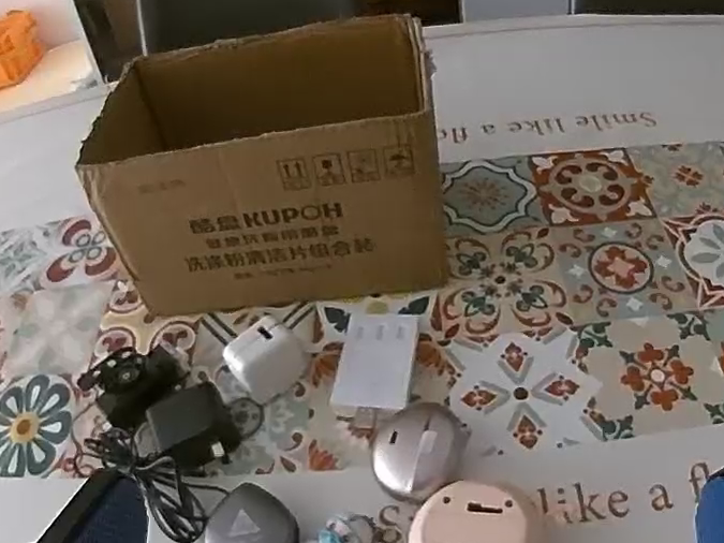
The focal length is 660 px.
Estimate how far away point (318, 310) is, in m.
0.48
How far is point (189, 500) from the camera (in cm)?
37.3
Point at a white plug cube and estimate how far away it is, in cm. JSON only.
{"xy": [260, 364], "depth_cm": 40.5}
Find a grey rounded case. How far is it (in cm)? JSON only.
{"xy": [249, 530], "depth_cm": 33.9}
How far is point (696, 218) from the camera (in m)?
0.51
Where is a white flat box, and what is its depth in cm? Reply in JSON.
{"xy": [375, 369], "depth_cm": 42.2}
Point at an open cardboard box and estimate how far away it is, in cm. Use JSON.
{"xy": [274, 181], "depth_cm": 39.7}
